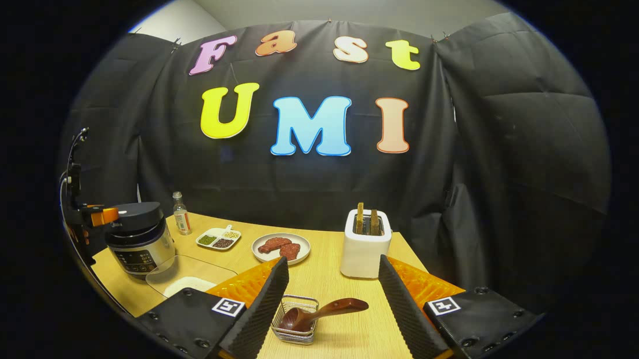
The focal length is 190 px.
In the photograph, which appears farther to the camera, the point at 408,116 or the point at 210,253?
the point at 408,116

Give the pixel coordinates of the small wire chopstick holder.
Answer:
(298, 338)

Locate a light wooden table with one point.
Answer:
(337, 340)

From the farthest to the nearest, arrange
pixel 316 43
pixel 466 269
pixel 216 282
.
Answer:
1. pixel 316 43
2. pixel 466 269
3. pixel 216 282

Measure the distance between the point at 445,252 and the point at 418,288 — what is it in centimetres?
82.5

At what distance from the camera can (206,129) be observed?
78.6 cm

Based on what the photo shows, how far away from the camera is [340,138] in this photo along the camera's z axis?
2.629 ft

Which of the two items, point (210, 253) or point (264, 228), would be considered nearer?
point (210, 253)

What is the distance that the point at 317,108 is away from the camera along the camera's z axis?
31.15 inches

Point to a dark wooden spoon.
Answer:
(320,312)

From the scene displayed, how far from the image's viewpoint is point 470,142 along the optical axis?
622 mm

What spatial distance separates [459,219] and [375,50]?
107.9 centimetres

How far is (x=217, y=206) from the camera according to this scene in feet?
2.779

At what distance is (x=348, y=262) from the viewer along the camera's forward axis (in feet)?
1.392

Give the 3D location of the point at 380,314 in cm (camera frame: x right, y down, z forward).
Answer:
(12.5, 33.6, 28.4)

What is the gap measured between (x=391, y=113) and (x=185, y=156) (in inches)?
42.82

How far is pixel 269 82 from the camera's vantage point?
2.550ft

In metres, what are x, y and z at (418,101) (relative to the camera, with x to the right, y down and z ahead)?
(0.498, -0.456, 0.772)

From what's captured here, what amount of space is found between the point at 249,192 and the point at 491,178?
107.0 centimetres

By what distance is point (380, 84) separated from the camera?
0.773 m
